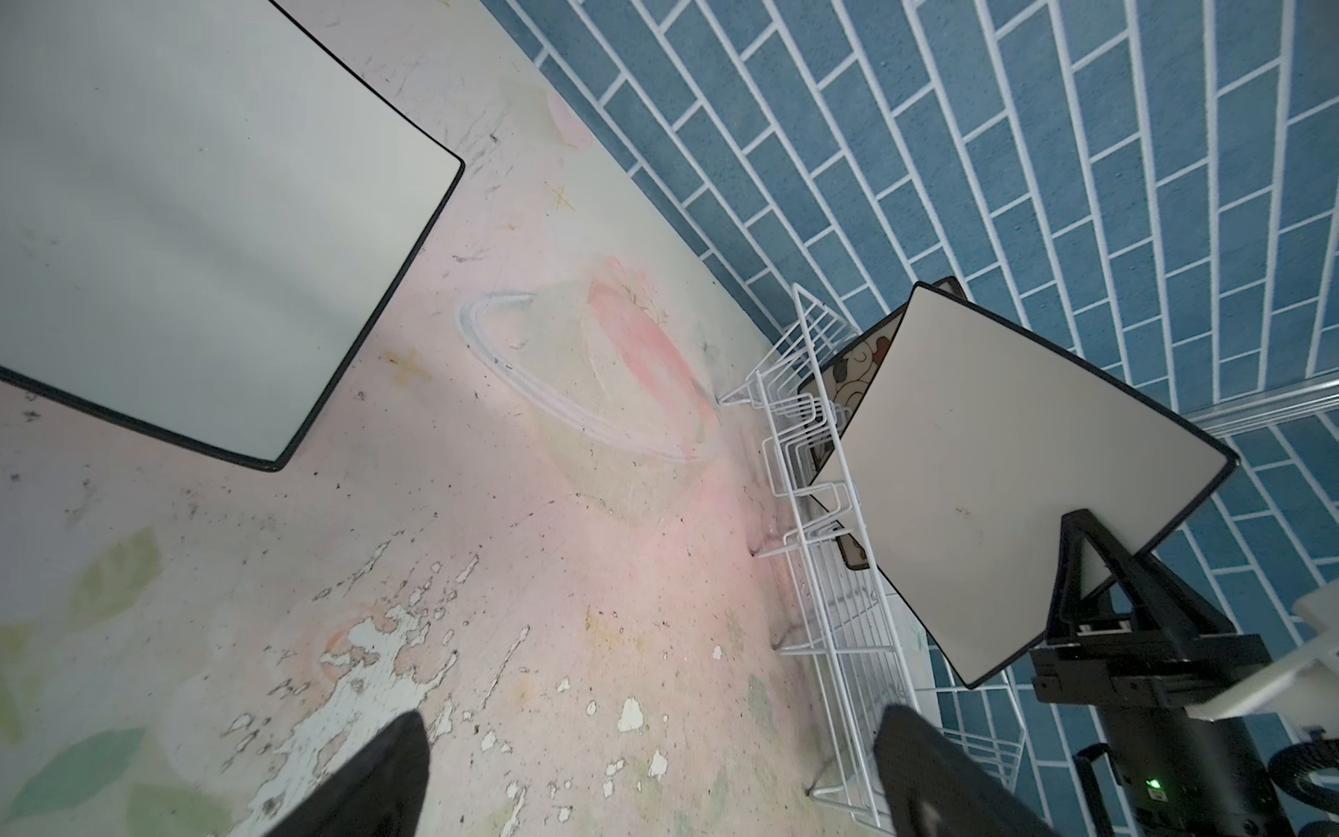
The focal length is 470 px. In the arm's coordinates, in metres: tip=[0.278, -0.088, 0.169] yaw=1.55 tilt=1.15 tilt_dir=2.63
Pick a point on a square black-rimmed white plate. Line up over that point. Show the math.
Square black-rimmed white plate: at (1015, 471)
Where the gripper would land: (354, 726)
Error right in the picture ≈ 0.303 m
Error up in the picture ≈ 0.137 m
Picture right, in the arm's axes = (cos(yaw), sin(yaw)) = (cos(1.55), sin(1.55)) = (0.021, 1.000)
Picture up, in the arm's axes = (-sin(yaw), cos(yaw)) = (-1.000, 0.021)
Move = error right × picture right + error up × picture up = 0.303 × (0.021, 1.000) + 0.137 × (-1.000, 0.021) = (-0.131, 0.306) m
Target = tip + move = (0.278, -0.088) + (-0.131, 0.306) = (0.147, 0.218) m
Length of the move = √((-0.131)² + 0.306²) = 0.333 m
Lined up to begin with (within 0.02 m)? 0.333 ≥ 0.02, so no
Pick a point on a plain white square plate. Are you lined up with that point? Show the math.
Plain white square plate: at (182, 217)
Where the gripper would land: (354, 726)
Error right in the picture ≈ -0.114 m
Error up in the picture ≈ 0.182 m
Picture right, in the arm's axes = (cos(yaw), sin(yaw)) = (cos(1.55), sin(1.55)) = (0.021, 1.000)
Picture up, in the arm's axes = (-sin(yaw), cos(yaw)) = (-1.000, 0.021)
Move = error right × picture right + error up × picture up = -0.114 × (0.021, 1.000) + 0.182 × (-1.000, 0.021) = (-0.184, -0.110) m
Target = tip + move = (0.278, -0.088) + (-0.184, -0.110) = (0.094, -0.198) m
Length of the move = √((-0.184)² + (-0.110)²) = 0.214 m
Lined up (within 0.02 m)? 0.214 ≥ 0.02, so no
